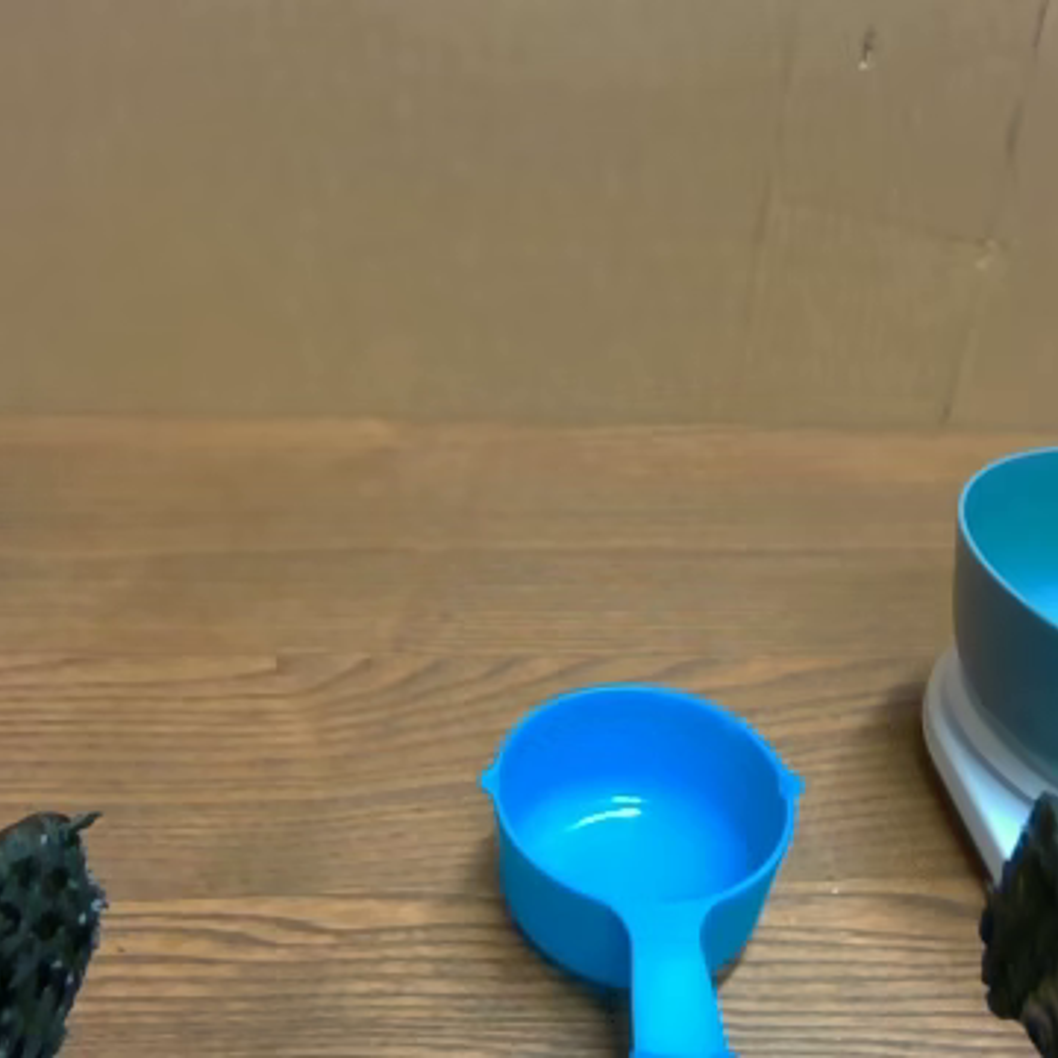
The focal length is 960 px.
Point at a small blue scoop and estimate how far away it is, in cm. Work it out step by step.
Pixel: (648, 792)
Endpoints: (587, 980), (669, 692)
Span in pixels = sqrt((669 - 587)**2 + (980 - 692)**2) = 299 px
Actual span ~ 9.2 cm
Distance = focal length * actual span / span in pixels = 960 * 9.2 / 299 = 29.5 cm
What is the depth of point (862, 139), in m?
0.556
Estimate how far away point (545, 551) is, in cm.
47.9
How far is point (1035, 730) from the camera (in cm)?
28.4
